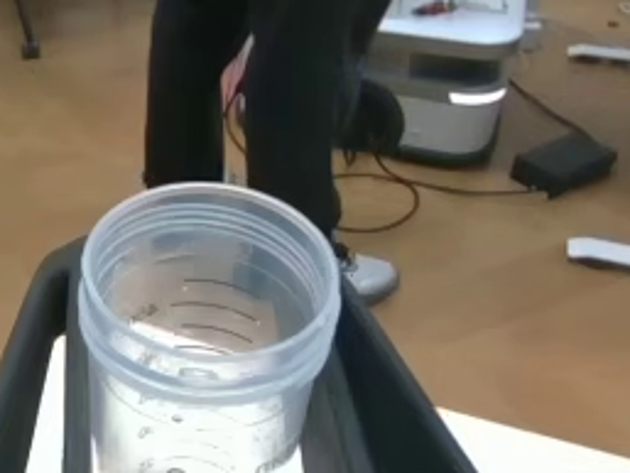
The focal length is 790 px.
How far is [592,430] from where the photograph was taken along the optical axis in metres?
1.27

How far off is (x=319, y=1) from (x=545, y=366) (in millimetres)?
697

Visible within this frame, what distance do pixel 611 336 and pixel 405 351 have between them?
13.82 inches

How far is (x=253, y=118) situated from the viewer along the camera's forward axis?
1178mm

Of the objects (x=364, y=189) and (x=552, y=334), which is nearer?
(x=552, y=334)

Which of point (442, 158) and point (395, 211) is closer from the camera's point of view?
point (395, 211)

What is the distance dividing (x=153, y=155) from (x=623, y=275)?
88.1cm

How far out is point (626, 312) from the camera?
1.51 m

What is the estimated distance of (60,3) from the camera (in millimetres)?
2476

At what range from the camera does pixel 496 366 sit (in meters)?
1.36

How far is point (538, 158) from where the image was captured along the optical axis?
1812 millimetres

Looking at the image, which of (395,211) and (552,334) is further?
(395,211)

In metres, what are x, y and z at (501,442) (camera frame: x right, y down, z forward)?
(0.062, 0.071, 0.289)

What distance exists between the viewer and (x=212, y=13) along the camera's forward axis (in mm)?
1255

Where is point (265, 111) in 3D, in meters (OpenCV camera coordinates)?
(-0.075, -0.177, 1.162)

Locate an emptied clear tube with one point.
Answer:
(194, 366)

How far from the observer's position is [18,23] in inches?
91.81

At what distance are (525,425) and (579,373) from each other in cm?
16.3
